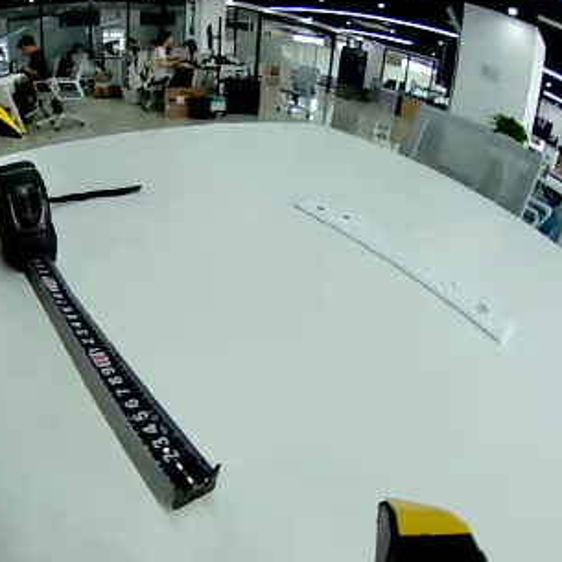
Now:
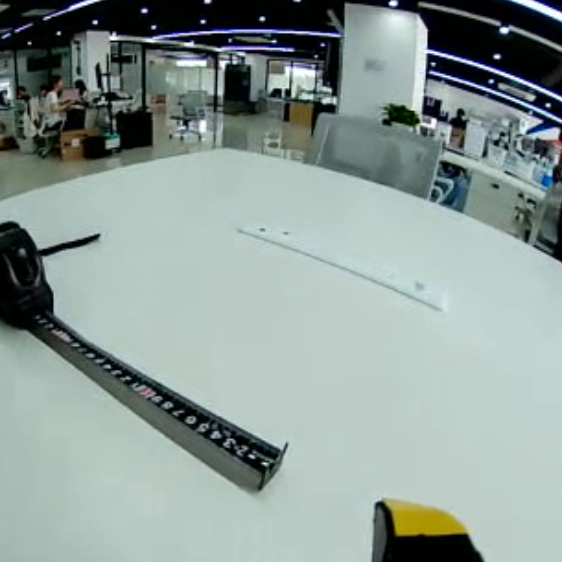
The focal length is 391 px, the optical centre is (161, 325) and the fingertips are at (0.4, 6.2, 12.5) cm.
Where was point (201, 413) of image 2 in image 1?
[146, 399]
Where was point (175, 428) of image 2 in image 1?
[111, 410]
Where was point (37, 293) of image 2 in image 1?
[40, 237]
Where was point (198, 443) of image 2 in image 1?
[128, 434]
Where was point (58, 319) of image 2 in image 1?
[54, 266]
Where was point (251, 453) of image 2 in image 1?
[180, 463]
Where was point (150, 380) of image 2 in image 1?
[111, 347]
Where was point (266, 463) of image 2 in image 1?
[192, 480]
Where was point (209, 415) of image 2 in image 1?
[153, 403]
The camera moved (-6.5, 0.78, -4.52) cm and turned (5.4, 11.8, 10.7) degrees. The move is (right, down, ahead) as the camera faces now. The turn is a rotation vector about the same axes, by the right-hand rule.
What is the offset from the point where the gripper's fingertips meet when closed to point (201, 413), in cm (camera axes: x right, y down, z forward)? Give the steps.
Match in image 1: (146, 399)
Lens distortion: small
Corrected for the turn = (146, 399) rotated by (-5.4, -11.8, -10.7) degrees = (81, 450)
Disparity in x = 81 − 201 = -120 px
Pixels from centre = 81 − 161 = -80 px
Depth = (focal length × move right − pixels from centre × move ahead) / disparity = (391 × (-6.5) − (-80) × (-4.52)) / (-120) = (-2541.5 − 361.6) / (-120) = -2903.1 / (-120) = 24.2 cm
Right of the camera ≈ 2.6 cm
Down from the camera ≈ 5.6 cm
From the fingertips = (right, down, depth) − fingertips = (2.6, 5.6, 24.2) − (0.4, 6.2, 12.5) = (2.2, -0.6, 11.7) cm
Between the fingers? no
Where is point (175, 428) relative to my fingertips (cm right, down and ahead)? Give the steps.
Match in image 1: (111, 410)
Lens distortion: small
Corrected for the turn = (111, 410) rotated by (-5.4, -11.8, -10.7) degrees = (46, 471)
Disparity in x = 46 − 175 = -129 px
Pixels from centre = 46 − 161 = -115 px
Depth = (focal length × move right − pixels from centre × move ahead) / disparity = (391 × (-6.5) − (-115) × (-4.52)) / (-129) = (-2541.5 − 519.8) / (-129) = -3061.3 / (-129) = 23.7 cm
Right of the camera ≈ 0.9 cm
Down from the camera ≈ 6.4 cm
From the fingertips = (right, down, depth) − fingertips = (0.9, 6.4, 23.7) − (0.4, 6.2, 12.5) = (0.5, 0.2, 11.2) cm
Between the fingers? no
